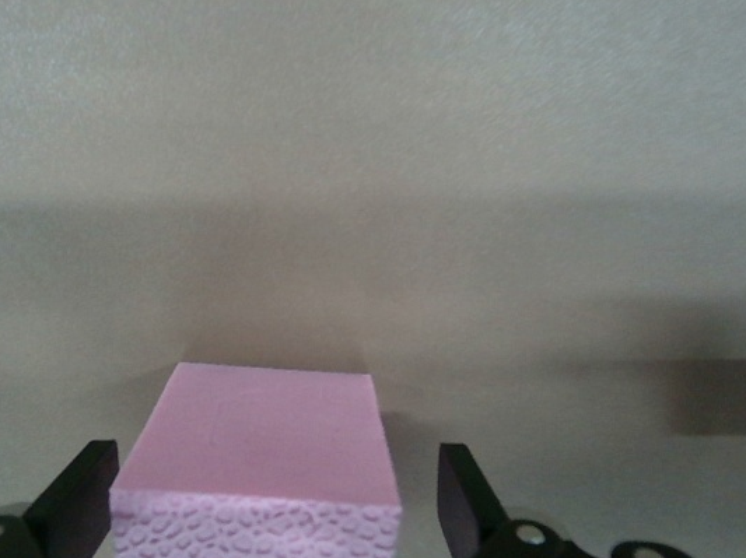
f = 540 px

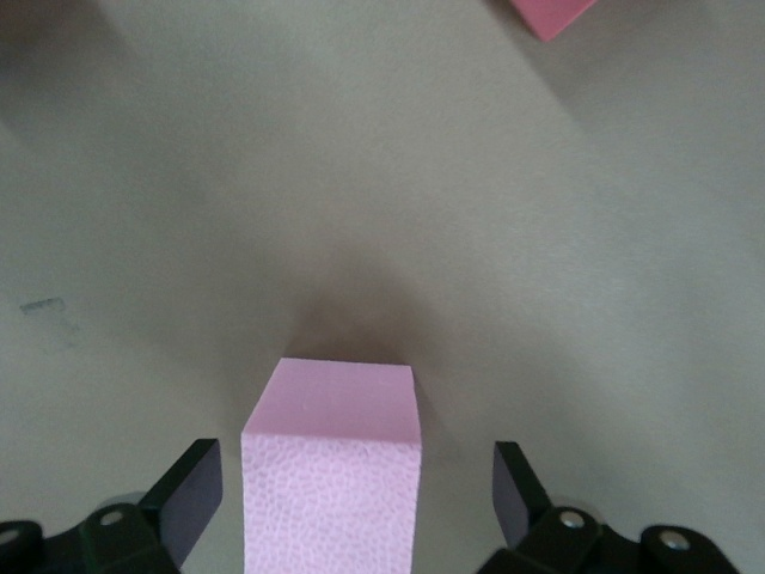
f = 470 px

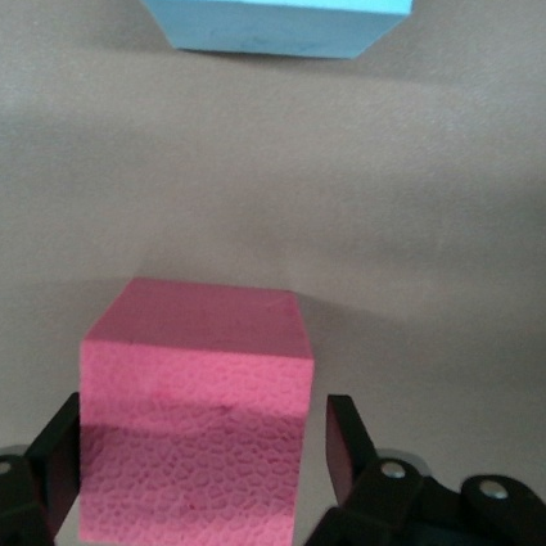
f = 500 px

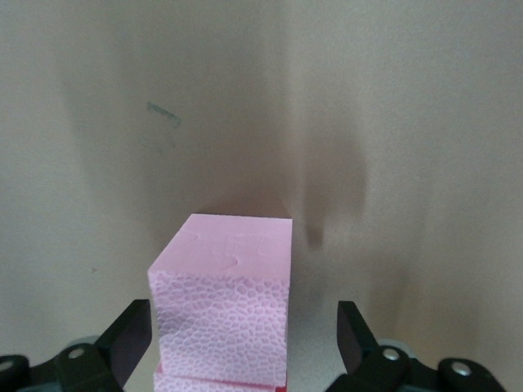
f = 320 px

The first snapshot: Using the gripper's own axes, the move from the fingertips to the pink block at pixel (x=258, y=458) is 0.2 cm to the left, 2.4 cm up and 4.2 cm back.
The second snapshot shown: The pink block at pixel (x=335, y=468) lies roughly 1.7 cm from the fingertips.
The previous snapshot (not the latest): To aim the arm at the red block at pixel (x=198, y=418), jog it 0.1 cm to the left and 2.0 cm up.
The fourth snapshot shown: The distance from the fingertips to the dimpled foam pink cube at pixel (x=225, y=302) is 3.7 cm.
